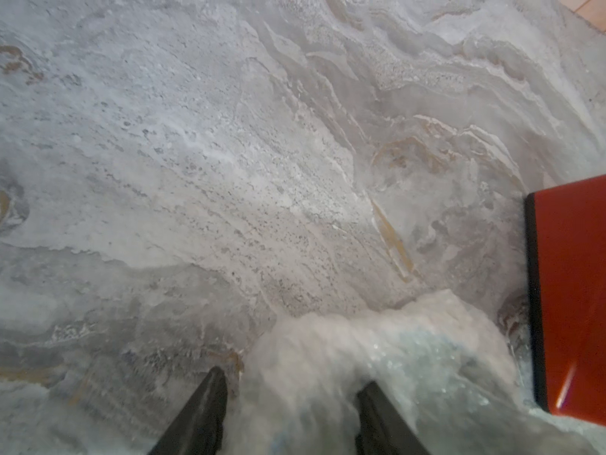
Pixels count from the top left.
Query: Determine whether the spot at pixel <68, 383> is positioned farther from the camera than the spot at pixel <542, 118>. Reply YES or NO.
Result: NO.
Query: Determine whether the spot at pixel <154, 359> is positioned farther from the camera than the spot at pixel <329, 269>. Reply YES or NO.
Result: NO.
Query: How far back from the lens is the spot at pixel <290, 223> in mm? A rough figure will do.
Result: 137
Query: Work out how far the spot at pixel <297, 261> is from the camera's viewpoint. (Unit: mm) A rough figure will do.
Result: 135
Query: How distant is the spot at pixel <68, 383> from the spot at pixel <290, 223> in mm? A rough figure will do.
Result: 111
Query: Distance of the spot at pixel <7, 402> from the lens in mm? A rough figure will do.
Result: 84
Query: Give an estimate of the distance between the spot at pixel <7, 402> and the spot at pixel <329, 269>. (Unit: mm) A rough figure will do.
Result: 139
